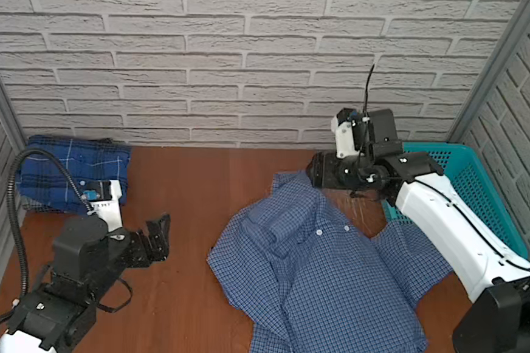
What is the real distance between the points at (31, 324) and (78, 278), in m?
0.073
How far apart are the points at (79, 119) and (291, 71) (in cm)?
57.6
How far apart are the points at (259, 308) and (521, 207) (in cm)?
62.5
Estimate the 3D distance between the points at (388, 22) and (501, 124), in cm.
37.5
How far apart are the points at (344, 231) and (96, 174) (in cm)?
61.0
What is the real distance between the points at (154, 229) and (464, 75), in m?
0.911
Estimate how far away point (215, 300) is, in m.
0.954
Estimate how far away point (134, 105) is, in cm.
116.3
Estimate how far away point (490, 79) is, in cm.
106.6
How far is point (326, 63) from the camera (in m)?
1.077
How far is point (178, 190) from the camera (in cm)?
118.9
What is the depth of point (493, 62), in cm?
103.3
